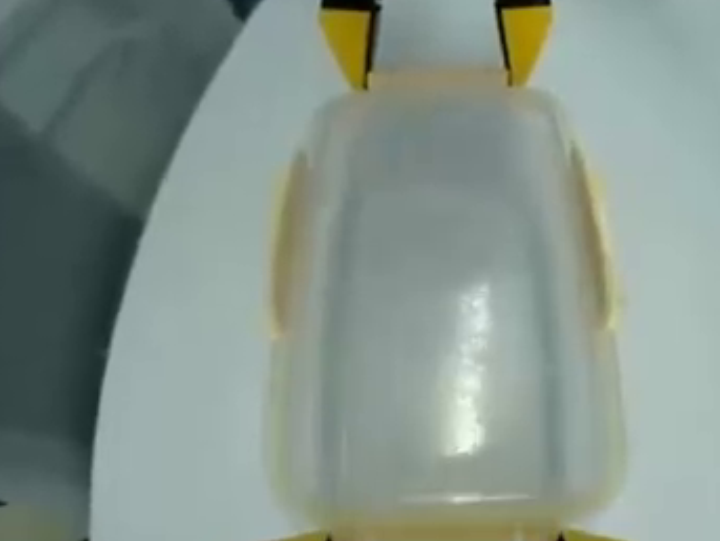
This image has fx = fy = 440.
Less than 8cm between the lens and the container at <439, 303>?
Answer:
nope
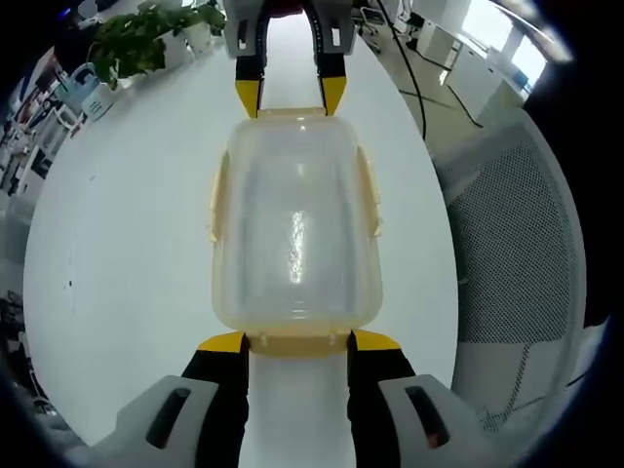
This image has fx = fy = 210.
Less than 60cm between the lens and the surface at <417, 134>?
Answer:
yep
